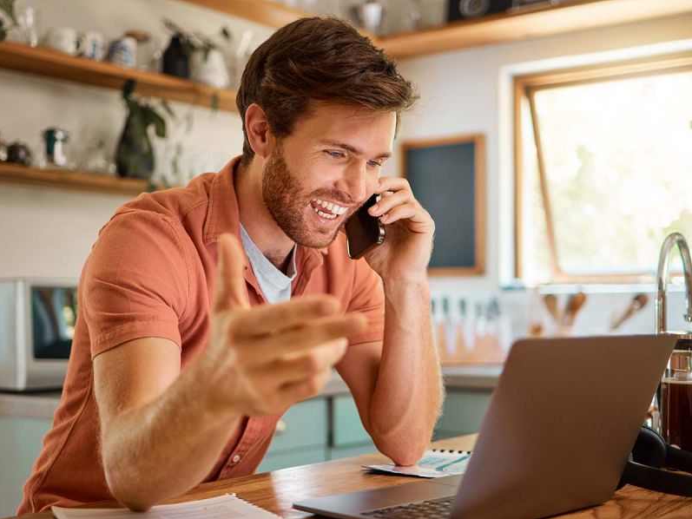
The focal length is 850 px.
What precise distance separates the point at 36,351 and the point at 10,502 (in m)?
0.46

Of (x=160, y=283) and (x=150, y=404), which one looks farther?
(x=160, y=283)

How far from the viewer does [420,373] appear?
166 cm

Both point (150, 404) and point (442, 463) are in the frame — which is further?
point (442, 463)

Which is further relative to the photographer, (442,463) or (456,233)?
(456,233)

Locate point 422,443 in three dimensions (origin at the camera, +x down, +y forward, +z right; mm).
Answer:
(343, 1584, 142)

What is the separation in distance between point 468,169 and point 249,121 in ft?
9.42

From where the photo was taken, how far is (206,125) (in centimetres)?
387

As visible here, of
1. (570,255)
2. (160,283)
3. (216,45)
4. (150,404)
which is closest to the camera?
(150,404)

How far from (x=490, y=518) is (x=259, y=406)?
0.36 metres

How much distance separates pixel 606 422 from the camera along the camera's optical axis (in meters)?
1.11

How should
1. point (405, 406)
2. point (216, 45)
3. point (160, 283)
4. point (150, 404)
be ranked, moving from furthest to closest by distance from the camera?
point (216, 45), point (405, 406), point (160, 283), point (150, 404)

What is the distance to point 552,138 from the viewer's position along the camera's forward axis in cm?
443

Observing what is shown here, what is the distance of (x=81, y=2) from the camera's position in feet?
11.0

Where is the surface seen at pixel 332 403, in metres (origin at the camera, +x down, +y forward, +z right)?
(0.51, 3.04, -0.05)

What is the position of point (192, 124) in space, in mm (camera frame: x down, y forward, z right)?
(-600, 3785, -683)

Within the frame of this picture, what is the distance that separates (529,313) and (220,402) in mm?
3514

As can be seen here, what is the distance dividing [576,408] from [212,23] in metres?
3.25

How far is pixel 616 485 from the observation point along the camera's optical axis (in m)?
1.21

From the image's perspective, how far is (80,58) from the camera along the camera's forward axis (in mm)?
3115

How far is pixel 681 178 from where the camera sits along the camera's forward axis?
4.04 m

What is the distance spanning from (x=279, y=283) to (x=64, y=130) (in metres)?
1.82

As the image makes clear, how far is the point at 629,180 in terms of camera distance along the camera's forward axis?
4200 mm
